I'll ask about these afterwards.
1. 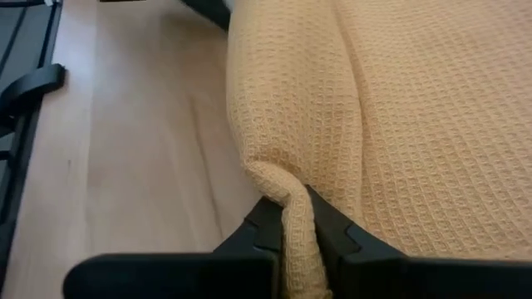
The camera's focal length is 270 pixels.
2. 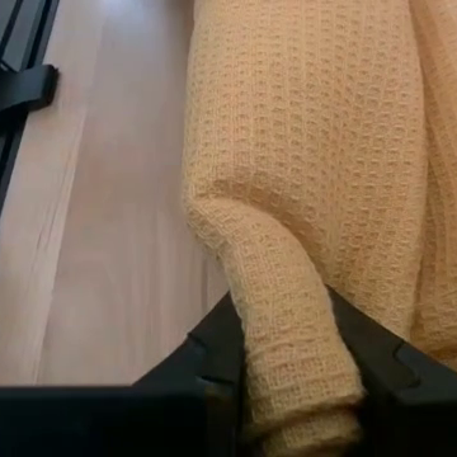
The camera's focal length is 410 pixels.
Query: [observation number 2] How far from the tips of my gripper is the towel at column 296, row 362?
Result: Approximately 41mm.
